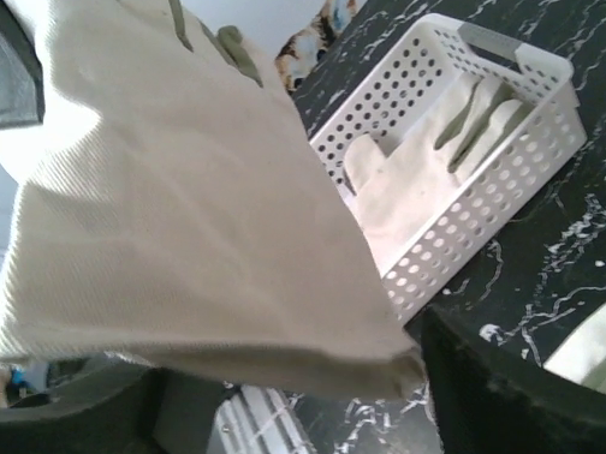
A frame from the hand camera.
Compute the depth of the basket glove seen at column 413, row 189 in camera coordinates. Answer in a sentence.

The z-distance from the camera to the basket glove seen at column 413, row 189 is 18.8 inches.

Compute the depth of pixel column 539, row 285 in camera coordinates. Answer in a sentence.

The z-distance from the camera to pixel column 539, row 285 is 14.2 inches.

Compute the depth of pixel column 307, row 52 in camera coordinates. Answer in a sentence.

The z-distance from the camera to pixel column 307, row 52 is 32.7 inches.

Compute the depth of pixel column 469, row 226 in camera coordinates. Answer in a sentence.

The z-distance from the camera to pixel column 469, row 226 is 15.3 inches.

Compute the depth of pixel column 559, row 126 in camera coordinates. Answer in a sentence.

The z-distance from the camera to pixel column 559, row 126 is 14.1 inches.

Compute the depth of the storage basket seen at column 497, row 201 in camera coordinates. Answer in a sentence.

The z-distance from the camera to the storage basket seen at column 497, row 201 is 15.0 inches.

